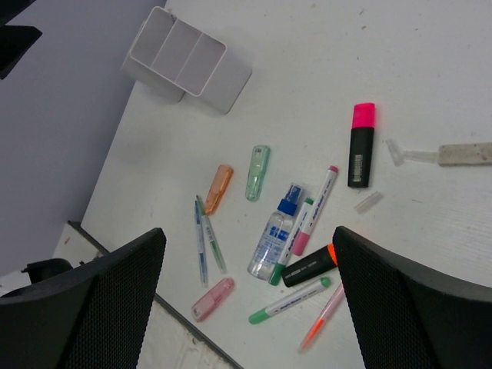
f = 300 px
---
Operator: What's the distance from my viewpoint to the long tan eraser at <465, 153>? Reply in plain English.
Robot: Maybe 29.6 cm.
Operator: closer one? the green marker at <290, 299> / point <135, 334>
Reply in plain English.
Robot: Closer: point <135, 334>
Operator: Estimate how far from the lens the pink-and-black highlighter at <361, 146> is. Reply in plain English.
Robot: Looks like 35.7 cm.
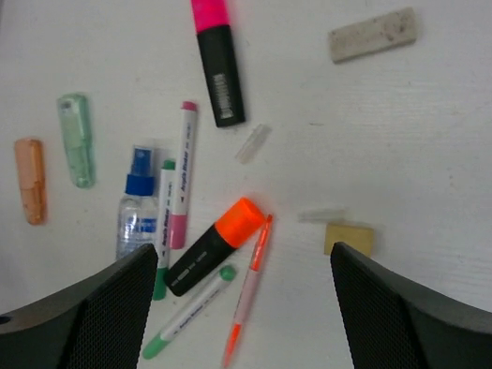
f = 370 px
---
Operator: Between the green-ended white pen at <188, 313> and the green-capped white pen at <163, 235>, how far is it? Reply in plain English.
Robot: They're about 6.9 cm apart.
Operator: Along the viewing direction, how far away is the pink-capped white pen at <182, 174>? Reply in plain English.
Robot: Depth: 29.9 cm.
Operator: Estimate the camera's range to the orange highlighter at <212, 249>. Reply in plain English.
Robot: It's about 28.7 cm away.
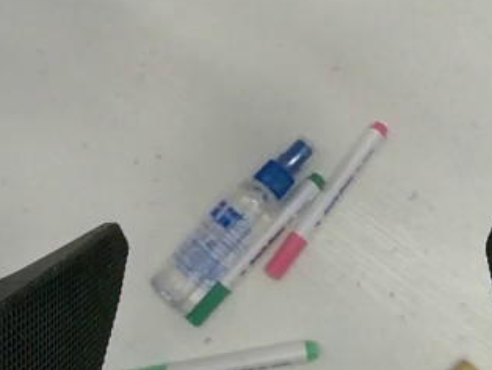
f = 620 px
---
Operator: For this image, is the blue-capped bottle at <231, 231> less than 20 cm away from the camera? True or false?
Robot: false
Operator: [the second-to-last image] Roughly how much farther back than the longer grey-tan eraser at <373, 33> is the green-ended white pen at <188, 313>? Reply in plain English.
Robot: It's 6.4 cm deeper.
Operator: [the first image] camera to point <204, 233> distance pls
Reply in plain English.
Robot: 49.2 cm, roughly.
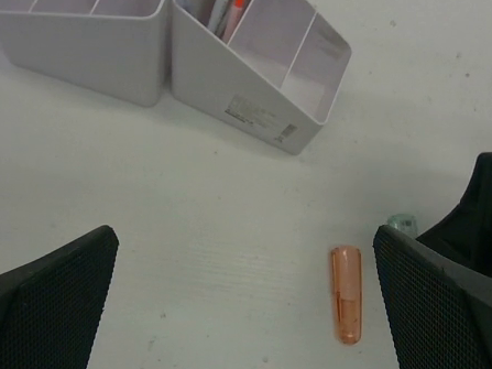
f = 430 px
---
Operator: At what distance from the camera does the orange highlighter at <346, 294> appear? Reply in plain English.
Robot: Approximately 37.6 cm.
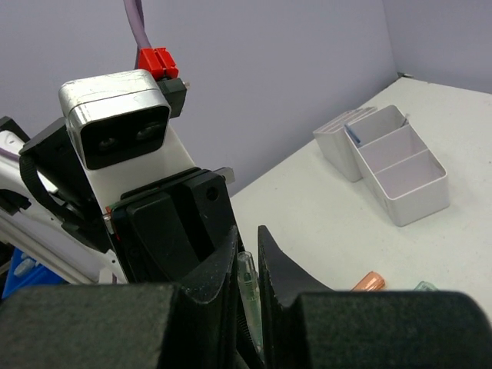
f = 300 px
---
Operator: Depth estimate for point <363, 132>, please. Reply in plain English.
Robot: 54.3 cm from the camera.
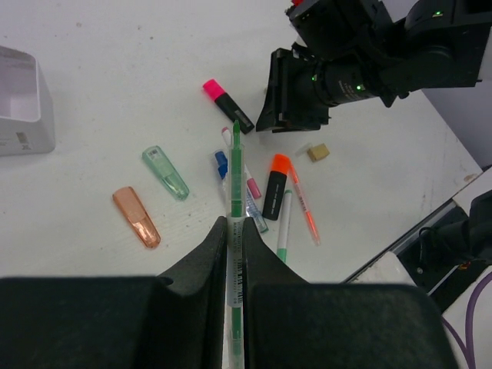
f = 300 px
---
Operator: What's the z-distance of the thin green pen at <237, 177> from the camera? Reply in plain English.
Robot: I'd estimate 13.3 cm.
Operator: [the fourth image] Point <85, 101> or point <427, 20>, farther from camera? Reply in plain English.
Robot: Point <427, 20>, I'd say.
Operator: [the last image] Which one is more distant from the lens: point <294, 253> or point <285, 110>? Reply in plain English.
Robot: It's point <294, 253>.
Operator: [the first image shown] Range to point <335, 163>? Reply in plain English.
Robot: Looks like 38.8 cm.
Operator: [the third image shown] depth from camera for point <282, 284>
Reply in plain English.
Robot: That's 39.6 cm.
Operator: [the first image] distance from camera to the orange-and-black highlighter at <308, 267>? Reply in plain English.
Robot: The orange-and-black highlighter at <308, 267> sits about 36.1 cm away.
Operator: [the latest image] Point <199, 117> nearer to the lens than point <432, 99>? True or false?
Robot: true
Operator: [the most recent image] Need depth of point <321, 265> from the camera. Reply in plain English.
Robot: Point <321, 265> sits about 43.8 cm away.
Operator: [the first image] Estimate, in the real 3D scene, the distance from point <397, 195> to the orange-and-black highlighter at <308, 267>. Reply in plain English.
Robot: Straight line: 13.1 cm.
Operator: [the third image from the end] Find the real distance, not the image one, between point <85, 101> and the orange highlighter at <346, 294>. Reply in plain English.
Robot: My estimate is 29.7 cm.
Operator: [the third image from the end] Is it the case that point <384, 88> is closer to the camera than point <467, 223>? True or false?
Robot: false
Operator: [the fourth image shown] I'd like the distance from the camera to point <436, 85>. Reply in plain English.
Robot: Close to 48.7 cm.
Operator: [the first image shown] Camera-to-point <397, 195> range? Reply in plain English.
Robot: It's 33.4 cm away.
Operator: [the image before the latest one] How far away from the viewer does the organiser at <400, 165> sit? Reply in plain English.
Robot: It's roughly 47.8 cm from the lens.
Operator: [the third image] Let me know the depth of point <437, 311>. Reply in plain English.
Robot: Looks like 38.5 cm.
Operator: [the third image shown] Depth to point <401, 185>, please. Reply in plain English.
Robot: It's roughly 40.0 cm from the lens.
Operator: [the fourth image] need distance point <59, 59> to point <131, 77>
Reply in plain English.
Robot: Estimated: 6.6 cm.
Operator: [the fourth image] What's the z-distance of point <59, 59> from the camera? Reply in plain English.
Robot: Somewhere near 37.4 cm.
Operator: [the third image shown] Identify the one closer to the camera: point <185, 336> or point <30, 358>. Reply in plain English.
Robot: Point <30, 358> is closer to the camera.
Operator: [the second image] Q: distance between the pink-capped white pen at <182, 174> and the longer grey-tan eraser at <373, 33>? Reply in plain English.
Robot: Somewhere around 17.2 cm.
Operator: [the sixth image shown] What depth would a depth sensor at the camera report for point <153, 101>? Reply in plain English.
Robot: Roughly 45.3 cm from the viewpoint.
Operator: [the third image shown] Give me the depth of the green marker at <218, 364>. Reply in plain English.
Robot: Approximately 38.3 cm.
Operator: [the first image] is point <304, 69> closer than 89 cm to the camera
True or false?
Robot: true
